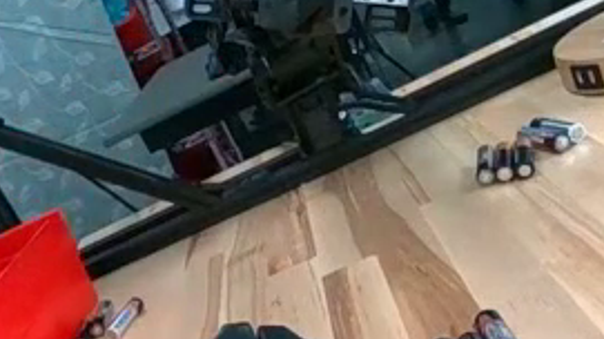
Input: When you look at this photo, can you tell me which of the two, the point at (551,36) or the point at (14,262), is positioned farther away from the camera that took it?
Output: point at (551,36)
Input: Nearer to camera: the point at (302,186), or the point at (141,206)?
Output: point at (302,186)
Input: what is distance between the point at (551,36) and the point at (14,262)
Use inches. Digits only.
Output: 22.7
Input: Where along the depth axis is the point at (14,297), counting from the camera in inches? Digits only.
Output: 22.1
Input: Please tell me the depth of the point at (484,76) as seen from the camera. Use inches. Digits only.
Output: 30.8
Input: What's the distance to the point at (362,150) from the camera position in inches? Digits only.
Output: 30.1
Input: How long would a straight line from the point at (14,297) to the point at (484,76) be in inches? Digits only.
Output: 20.1
Input: Based on this photo, what's the distance between the point at (362,150) and the point at (302,186) in inches? Digits only.
Output: 2.8
